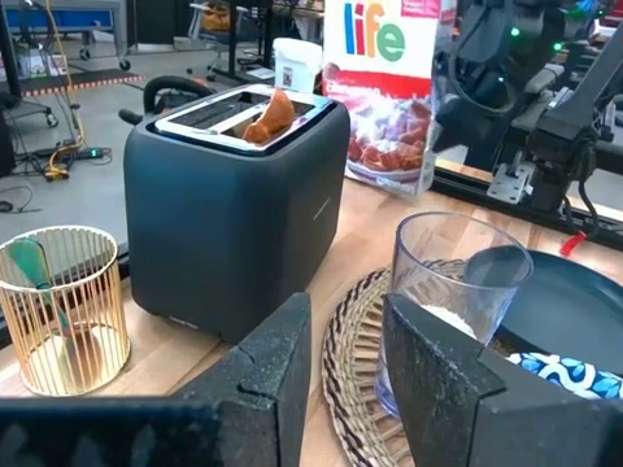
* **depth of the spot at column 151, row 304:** 0.366 metres.
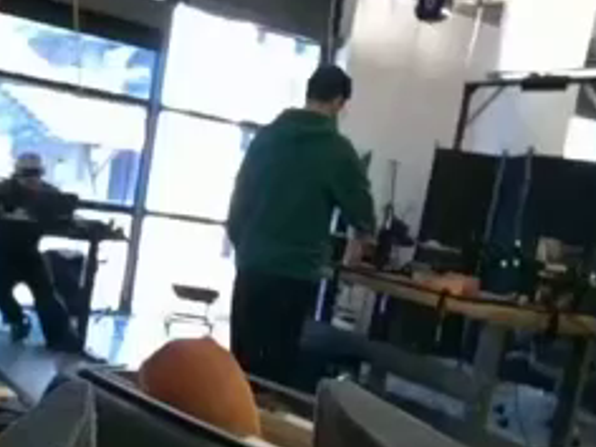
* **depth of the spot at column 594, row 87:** 5.364 metres.
